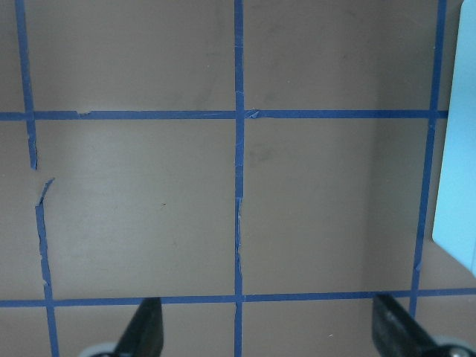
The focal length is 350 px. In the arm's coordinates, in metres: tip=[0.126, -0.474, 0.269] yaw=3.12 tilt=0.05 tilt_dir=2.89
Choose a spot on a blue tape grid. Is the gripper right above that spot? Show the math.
Blue tape grid: pixel (240, 113)
Where the gripper would land: (239, 198)
Gap right in the image: about 0.004 m
Gap up in the image: about 0.104 m
Image right, in the arm's axes = (cos(yaw), sin(yaw)) = (cos(3.12), sin(3.12)) = (-1.000, 0.022)
Image up, in the arm's axes = (-sin(yaw), cos(yaw)) = (-0.022, -1.000)
Move = gap right * image right + gap up * image up = 0.004 * (-1.000, 0.022) + 0.104 * (-0.022, -1.000) = (-0.006, -0.104) m
Goal = tip + move = (0.126, -0.474) + (-0.006, -0.104) = (0.120, -0.578) m
Distance to move = sqrt((-0.006)^2 + (-0.104)^2) = 0.104 m
Lined up (within 0.02 m)? 0.104 >= 0.02, so no
